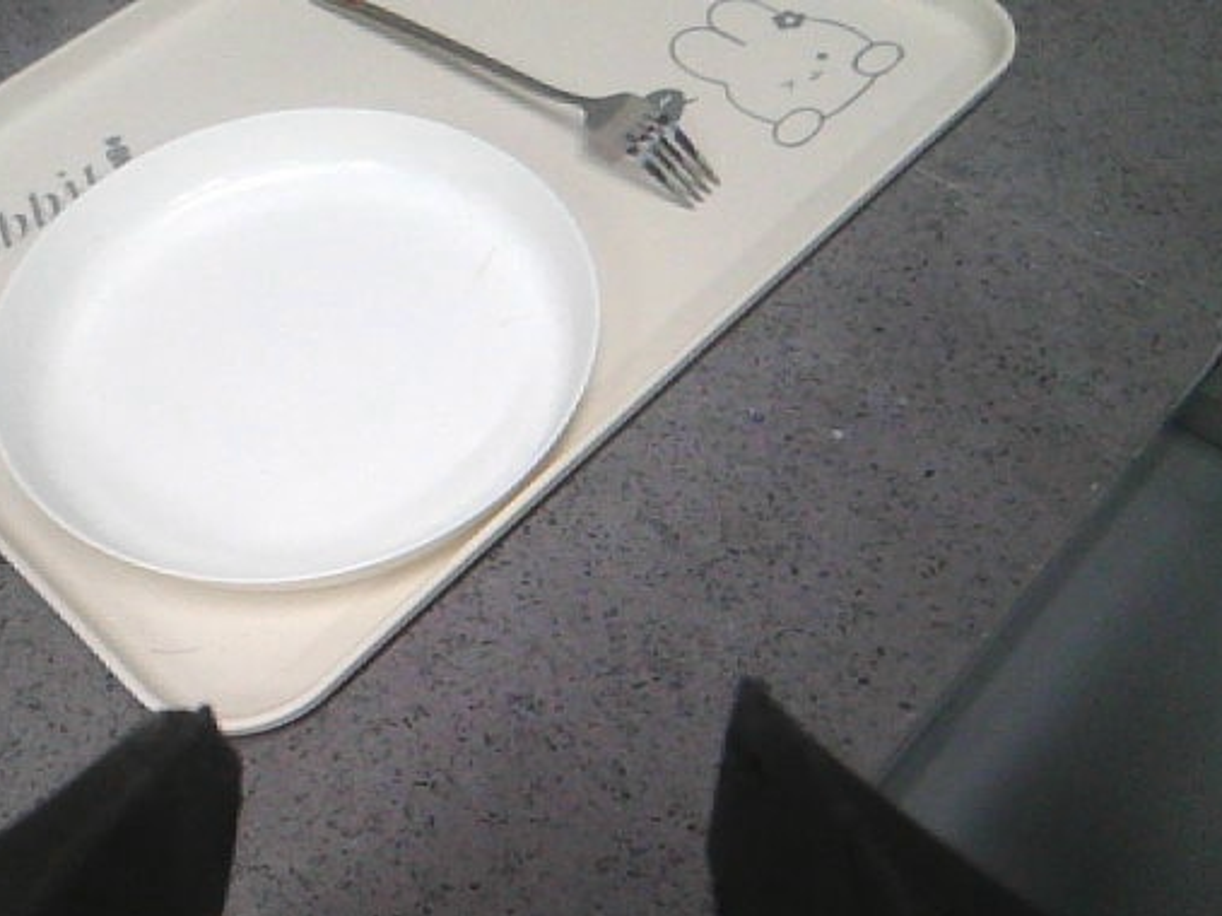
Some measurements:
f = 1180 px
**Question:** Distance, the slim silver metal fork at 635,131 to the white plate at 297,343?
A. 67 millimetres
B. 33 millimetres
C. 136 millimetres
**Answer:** C. 136 millimetres

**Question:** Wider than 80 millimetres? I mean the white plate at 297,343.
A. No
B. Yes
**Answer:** B. Yes

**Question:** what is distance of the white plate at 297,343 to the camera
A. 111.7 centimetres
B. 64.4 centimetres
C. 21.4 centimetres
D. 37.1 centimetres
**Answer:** D. 37.1 centimetres

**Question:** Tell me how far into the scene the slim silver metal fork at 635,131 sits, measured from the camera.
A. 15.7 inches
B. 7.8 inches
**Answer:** A. 15.7 inches

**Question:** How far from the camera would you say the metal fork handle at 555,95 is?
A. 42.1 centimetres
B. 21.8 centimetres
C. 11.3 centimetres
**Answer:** A. 42.1 centimetres

